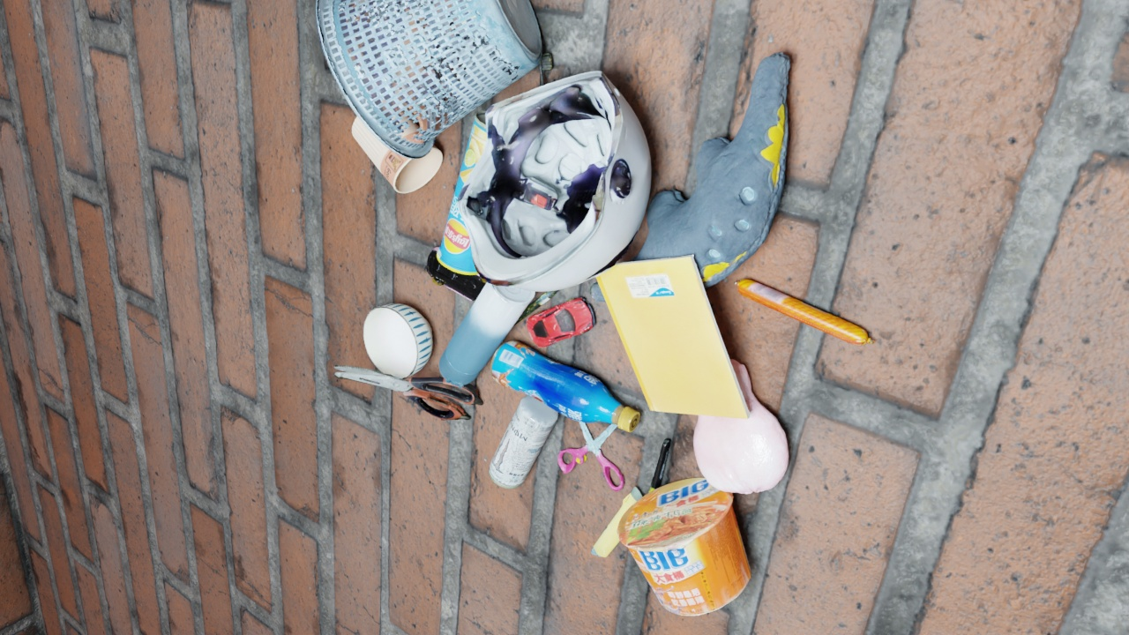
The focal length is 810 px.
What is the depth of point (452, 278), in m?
1.137
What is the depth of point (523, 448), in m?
1.139
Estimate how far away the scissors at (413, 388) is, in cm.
122.5
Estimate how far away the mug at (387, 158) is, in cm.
111.5
